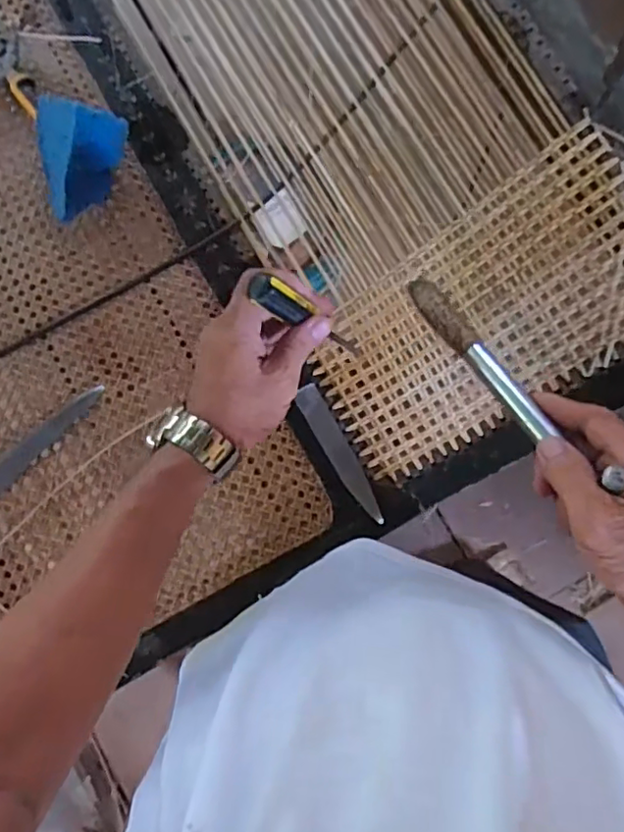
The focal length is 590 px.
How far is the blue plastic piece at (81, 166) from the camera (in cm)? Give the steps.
Opposite edges: (67, 98), (67, 222)
True size across the line of sight ≈ 11.7 cm
Apparent size = 222 − 98 = 124 px
Distance from the camera = focal length × true size / apparent size = 590 × 11.7 / 124 = 55.7 cm
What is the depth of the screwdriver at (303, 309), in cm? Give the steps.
Opposite edges: (251, 280), (357, 355)
True size across the line of sight ≈ 10.4 cm
Apparent size = √((357 − 251)² + (355 − 280)²) = 130 px
Distance from the camera = focal length × true size / apparent size = 590 × 10.4 / 130 = 47.2 cm
